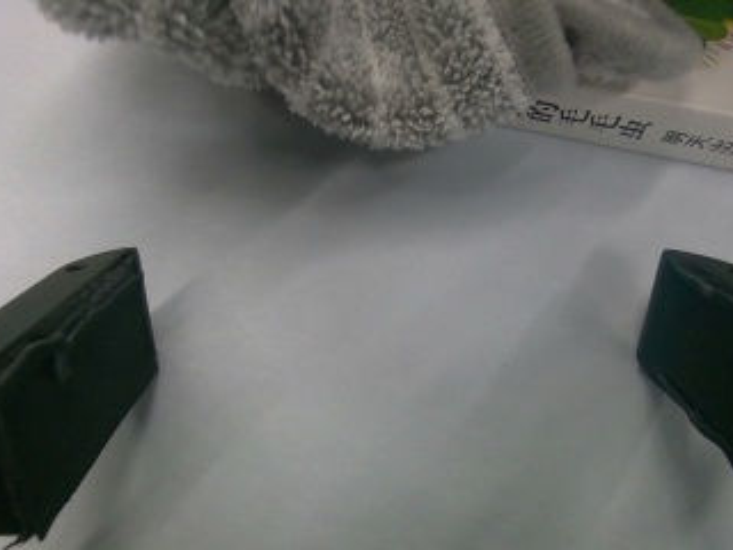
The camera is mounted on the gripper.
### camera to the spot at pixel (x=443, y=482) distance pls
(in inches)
3.5 in

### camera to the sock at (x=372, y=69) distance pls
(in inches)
3.4 in

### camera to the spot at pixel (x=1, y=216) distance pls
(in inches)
4.3 in

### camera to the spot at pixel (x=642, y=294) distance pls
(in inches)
4.3 in

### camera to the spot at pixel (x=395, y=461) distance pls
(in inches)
3.6 in

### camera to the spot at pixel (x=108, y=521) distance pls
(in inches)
3.4 in

